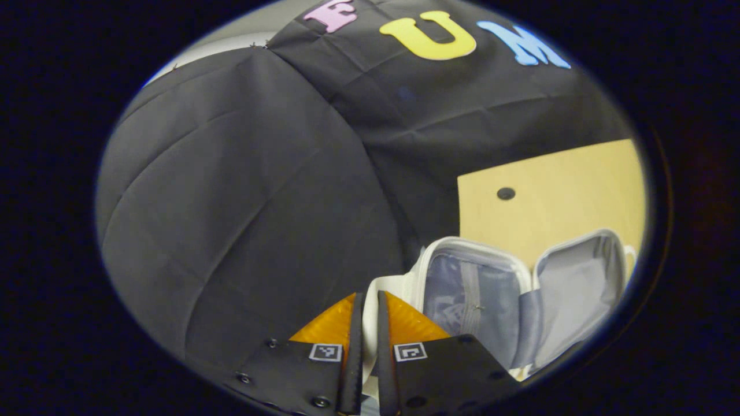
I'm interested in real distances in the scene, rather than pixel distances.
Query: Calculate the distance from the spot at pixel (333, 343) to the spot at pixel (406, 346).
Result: 1.6 inches
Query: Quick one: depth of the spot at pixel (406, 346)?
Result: 2.7 inches
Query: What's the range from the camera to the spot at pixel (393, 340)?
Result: 3.1 inches
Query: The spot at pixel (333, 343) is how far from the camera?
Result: 3.0 inches
